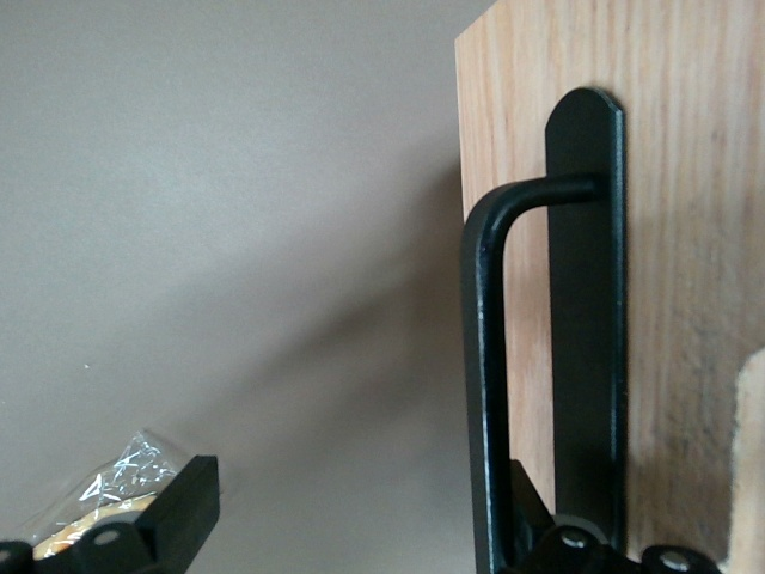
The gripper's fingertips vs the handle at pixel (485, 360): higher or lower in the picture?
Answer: lower
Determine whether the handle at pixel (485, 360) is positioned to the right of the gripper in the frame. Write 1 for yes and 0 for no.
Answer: 1
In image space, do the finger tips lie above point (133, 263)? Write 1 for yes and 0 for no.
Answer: 0
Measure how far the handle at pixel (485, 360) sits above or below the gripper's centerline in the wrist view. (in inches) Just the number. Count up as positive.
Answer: 1.7
